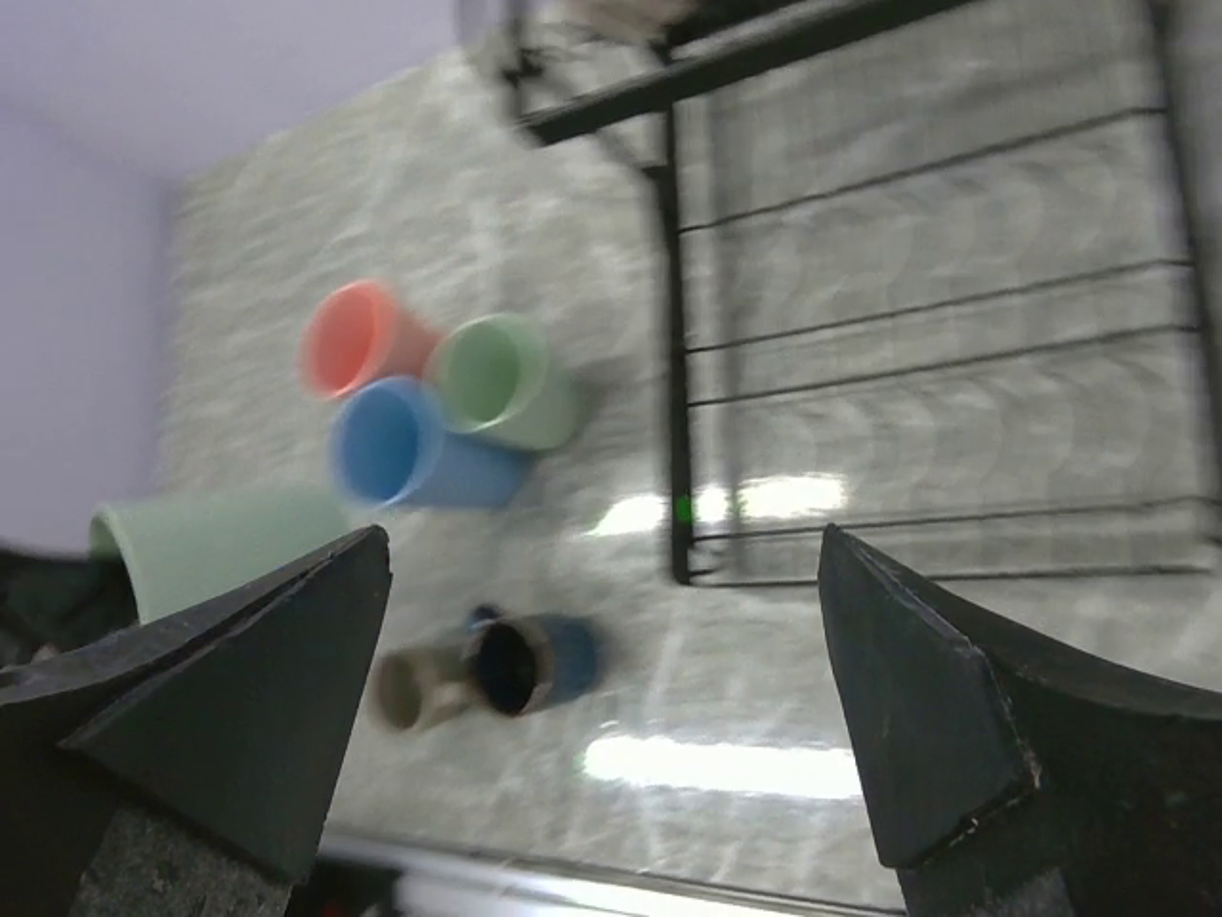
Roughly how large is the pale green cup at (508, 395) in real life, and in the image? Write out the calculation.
Physical size ≈ 9.7 cm
Endpoints: (471, 321), (535, 449)
Size in pixels = √((535 - 471)² + (449 - 321)²) = 143 px
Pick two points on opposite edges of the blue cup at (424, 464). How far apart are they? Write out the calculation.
Physical size ≈ 12.8 cm
Endpoints: (342, 409), (488, 507)
Size in pixels = √((488 - 342)² + (507 - 409)²) = 176 px
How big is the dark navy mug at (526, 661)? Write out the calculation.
Physical size ≈ 9.3 cm
Endpoints: (466, 661), (600, 661)
Size in pixels = 600 - 466 = 134 px
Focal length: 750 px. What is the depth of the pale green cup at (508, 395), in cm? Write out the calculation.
Distance = focal length × physical size / size in pixels = 750 × 9.7 / 143 = 50.9 cm
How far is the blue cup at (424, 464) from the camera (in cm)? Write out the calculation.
Distance = focal length × physical size / size in pixels = 750 × 12.8 / 176 = 54.5 cm
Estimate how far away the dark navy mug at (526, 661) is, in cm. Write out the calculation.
Distance = focal length × physical size / size in pixels = 750 × 9.3 / 134 = 52.1 cm
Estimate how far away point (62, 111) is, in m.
0.790
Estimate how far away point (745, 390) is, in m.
0.519
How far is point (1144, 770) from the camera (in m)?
0.053
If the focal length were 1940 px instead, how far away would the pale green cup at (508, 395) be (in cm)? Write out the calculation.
Distance = focal length × physical size / size in pixels = 1940 × 9.7 / 143 = 131.6 cm
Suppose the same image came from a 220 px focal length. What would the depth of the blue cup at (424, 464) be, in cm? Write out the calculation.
Distance = focal length × physical size / size in pixels = 220 × 12.8 / 176 = 16.0 cm
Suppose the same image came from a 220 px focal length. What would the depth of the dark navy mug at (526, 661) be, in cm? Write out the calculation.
Distance = focal length × physical size / size in pixels = 220 × 9.3 / 134 = 15.3 cm
